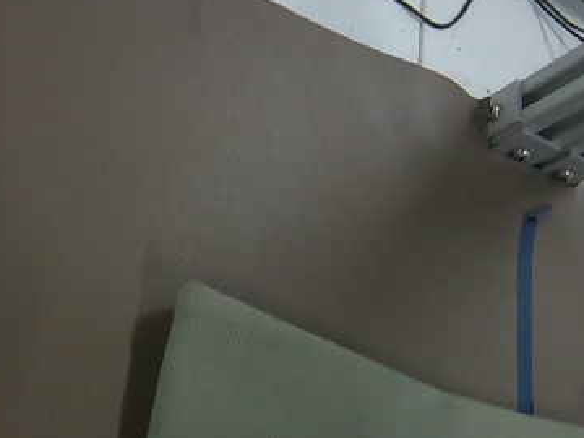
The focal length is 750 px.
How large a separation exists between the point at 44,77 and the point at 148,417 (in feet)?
0.445

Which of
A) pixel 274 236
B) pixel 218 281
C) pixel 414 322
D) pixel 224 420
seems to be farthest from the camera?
pixel 414 322

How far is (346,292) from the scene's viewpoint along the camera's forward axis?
13.05 inches

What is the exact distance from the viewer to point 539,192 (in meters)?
0.421

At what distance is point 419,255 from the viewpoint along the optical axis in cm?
36.1

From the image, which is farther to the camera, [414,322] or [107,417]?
[414,322]

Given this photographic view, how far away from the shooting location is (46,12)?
0.298m

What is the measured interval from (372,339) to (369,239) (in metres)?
0.047

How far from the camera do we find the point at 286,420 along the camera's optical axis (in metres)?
0.292

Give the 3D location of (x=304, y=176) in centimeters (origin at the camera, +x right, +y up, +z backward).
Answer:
(0.5, 1.9, -34.0)

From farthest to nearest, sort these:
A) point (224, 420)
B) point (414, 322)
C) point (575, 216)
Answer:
point (575, 216) > point (414, 322) > point (224, 420)

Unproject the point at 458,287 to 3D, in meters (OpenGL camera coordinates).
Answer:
(0.080, -0.033, -0.367)

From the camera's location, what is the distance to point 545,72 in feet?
1.262

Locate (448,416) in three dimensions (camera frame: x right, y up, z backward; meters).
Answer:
(0.069, -0.088, -0.336)

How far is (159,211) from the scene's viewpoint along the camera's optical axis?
296 mm

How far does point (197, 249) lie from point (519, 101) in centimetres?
19.1

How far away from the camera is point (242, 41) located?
1.137 ft

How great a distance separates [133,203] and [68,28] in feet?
0.251

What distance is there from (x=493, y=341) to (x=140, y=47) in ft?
0.700

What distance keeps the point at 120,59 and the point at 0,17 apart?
4.9 centimetres

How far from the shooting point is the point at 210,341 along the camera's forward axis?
0.930ft

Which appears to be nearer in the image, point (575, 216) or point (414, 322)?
point (414, 322)

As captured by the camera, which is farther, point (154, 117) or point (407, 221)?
point (407, 221)
